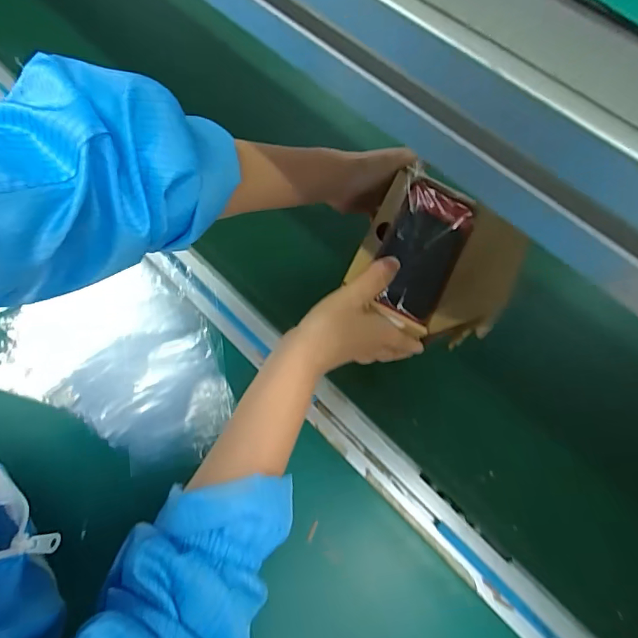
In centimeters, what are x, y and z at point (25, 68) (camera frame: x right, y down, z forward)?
(-18.7, -16.0, 28.7)

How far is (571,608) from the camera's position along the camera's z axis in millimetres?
420

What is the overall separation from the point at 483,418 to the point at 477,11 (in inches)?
17.11

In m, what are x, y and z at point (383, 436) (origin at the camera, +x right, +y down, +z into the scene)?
(0.068, 0.123, 0.472)

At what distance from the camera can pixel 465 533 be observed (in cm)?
44.0

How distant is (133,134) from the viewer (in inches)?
11.76

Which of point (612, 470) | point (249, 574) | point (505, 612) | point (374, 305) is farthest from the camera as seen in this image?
point (612, 470)

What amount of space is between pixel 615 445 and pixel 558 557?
12.7 cm

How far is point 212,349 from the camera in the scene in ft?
1.638

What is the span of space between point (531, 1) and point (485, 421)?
44.0cm

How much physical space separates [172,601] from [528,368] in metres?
0.412

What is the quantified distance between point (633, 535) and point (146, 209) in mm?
518

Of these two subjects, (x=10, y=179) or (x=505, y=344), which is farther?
(x=505, y=344)

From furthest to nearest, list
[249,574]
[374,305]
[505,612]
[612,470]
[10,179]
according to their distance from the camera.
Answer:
[612,470]
[505,612]
[374,305]
[249,574]
[10,179]

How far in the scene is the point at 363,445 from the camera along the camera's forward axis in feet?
1.548

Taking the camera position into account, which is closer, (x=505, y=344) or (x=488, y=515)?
(x=488, y=515)

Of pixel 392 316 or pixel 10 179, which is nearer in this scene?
pixel 10 179

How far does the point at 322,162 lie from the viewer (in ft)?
1.324

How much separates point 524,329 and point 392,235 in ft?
0.722

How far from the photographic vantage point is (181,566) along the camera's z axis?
259mm

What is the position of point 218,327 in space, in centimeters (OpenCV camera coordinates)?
(-11.6, 0.9, 51.9)

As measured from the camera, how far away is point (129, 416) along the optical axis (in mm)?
466

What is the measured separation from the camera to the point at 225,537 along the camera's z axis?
276mm
